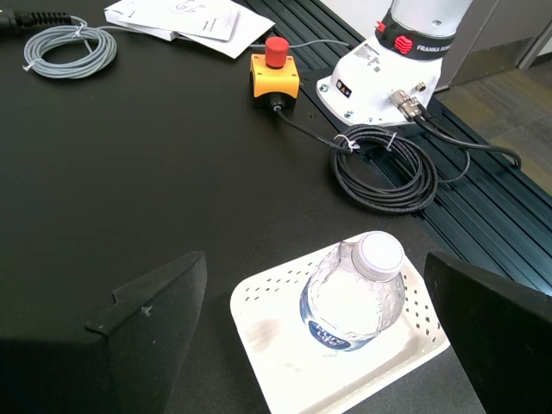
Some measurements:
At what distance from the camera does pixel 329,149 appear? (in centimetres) 52.8 cm, roughly.
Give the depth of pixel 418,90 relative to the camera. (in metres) Around 0.557 m.
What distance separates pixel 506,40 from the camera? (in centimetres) It's roughly 227.1 cm from the lens.
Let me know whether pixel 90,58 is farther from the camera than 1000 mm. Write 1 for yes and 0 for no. 0
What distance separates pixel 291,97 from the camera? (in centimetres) Depth: 55.2 cm.
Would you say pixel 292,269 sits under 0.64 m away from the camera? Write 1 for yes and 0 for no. 1
